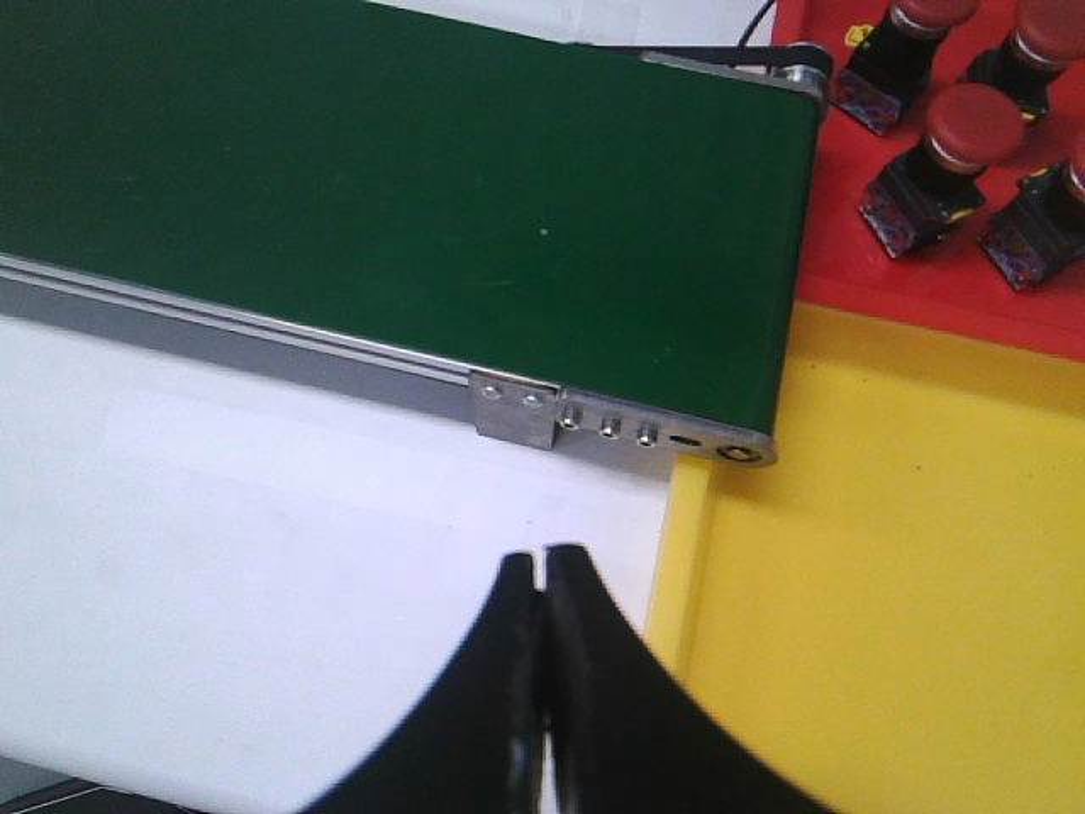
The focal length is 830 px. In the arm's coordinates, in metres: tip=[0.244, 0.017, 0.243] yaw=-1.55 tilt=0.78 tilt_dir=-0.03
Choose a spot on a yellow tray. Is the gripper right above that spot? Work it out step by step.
Yellow tray: at (868, 602)
Spot straight below the gripper: (531, 711)
Offset right in the image ≈ 0.137 m
Offset up in the image ≈ 0.039 m
Image right, in the arm's axes = (cos(yaw), sin(yaw)) = (cos(-1.55), sin(-1.55)) = (0.021, -1.000)
Image up, in the arm's axes = (-sin(yaw), cos(yaw)) = (1.000, 0.021)
Move = offset right · image right + offset up · image up = 0.137 · (0.021, -1.000) + 0.039 · (1.000, 0.021) = (0.042, -0.136) m
Goal = tip + move = (0.244, 0.017) + (0.042, -0.136) = (0.286, -0.119) m
Distance to move = √(0.042² + (-0.136)²) = 0.142 m
Lined up (within 0.02 m)? 0.142 ≥ 0.02, so no
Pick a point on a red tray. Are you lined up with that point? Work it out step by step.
Red tray: at (943, 287)
Spot straight below the gripper: (531, 711)
Offset right in the image ≈ 0.194 m
Offset up in the image ≈ 0.181 m
Image right, in the arm's axes = (cos(yaw), sin(yaw)) = (cos(-1.55), sin(-1.55)) = (0.021, -1.000)
Image up, in the arm's axes = (-sin(yaw), cos(yaw)) = (1.000, 0.021)
Move = offset right · image right + offset up · image up = 0.194 · (0.021, -1.000) + 0.181 · (1.000, 0.021) = (0.185, -0.190) m
Goal = tip + move = (0.244, 0.017) + (0.185, -0.190) = (0.429, -0.173) m
Distance to move = √(0.185² + (-0.190)²) = 0.265 m
Lined up (within 0.02 m)? 0.265 ≥ 0.02, so no
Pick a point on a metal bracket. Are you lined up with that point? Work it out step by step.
Metal bracket: at (514, 407)
Spot straight below the gripper: (531, 711)
Offset right in the image ≈ -0.006 m
Offset up in the image ≈ 0.104 m
Image right, in the arm's axes = (cos(yaw), sin(yaw)) = (cos(-1.55), sin(-1.55)) = (0.021, -1.000)
Image up, in the arm's axes = (-sin(yaw), cos(yaw)) = (1.000, 0.021)
Move = offset right · image right + offset up · image up = -0.006 · (0.021, -1.000) + 0.104 · (1.000, 0.021) = (0.104, 0.008) m
Goal = tip + move = (0.244, 0.017) + (0.104, 0.008) = (0.348, 0.025) m
Distance to move = √(0.104² + 0.008²) = 0.104 m
Lined up (within 0.02 m)? 0.104 ≥ 0.02, so no
